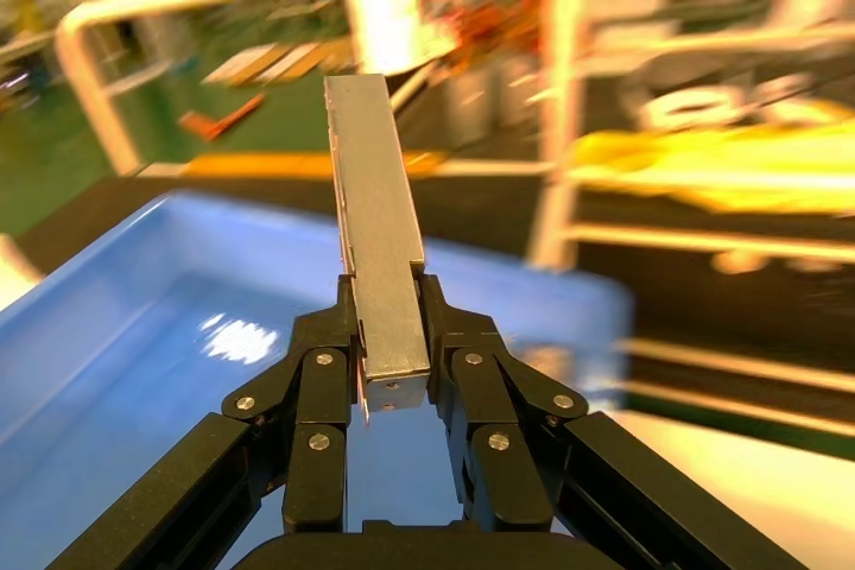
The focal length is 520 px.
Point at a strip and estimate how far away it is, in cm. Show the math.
Pixel: (374, 214)
Edges: (341, 243), (419, 235)
Apparent size = √((419 - 341)² + (243 - 235)²) = 78 px
Physical size ≈ 2.5 cm
Depth = focal length · physical size / apparent size = 520 · 2.5 / 78 = 16.7 cm
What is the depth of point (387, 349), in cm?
14.6
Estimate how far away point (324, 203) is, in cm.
62.1
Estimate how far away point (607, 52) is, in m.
1.30
